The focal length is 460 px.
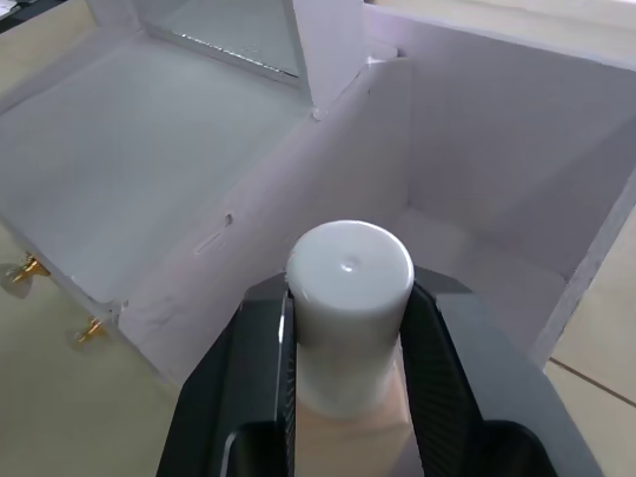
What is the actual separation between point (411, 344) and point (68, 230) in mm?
145

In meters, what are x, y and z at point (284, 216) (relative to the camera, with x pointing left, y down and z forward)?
(0.014, -0.009, 0.194)

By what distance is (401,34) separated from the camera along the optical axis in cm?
22.5

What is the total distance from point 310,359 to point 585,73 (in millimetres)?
164

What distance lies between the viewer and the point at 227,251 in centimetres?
17.2

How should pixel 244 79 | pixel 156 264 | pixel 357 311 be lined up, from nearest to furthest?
1. pixel 357 311
2. pixel 156 264
3. pixel 244 79

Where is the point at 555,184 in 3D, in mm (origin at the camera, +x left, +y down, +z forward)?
(-111, -25, 220)

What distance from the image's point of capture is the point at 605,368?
0.239 metres

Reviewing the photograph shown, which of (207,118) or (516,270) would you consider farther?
(516,270)

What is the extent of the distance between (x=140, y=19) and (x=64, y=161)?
11.5cm

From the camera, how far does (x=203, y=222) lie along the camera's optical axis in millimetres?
166

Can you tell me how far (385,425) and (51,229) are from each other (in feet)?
0.480

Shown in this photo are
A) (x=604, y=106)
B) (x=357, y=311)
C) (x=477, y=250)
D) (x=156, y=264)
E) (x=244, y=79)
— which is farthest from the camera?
(x=477, y=250)

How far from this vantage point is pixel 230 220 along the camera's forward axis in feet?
0.552

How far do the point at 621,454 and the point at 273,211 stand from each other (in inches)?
7.65

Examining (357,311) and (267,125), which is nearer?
(357,311)

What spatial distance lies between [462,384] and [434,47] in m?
0.197

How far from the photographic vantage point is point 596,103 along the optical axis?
18.6cm

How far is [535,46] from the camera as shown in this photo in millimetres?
194

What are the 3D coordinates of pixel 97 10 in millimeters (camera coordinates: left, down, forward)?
(121, -125, 248)

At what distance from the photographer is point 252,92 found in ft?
0.715

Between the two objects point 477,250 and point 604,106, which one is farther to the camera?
point 477,250

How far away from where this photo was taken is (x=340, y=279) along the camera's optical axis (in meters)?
0.084
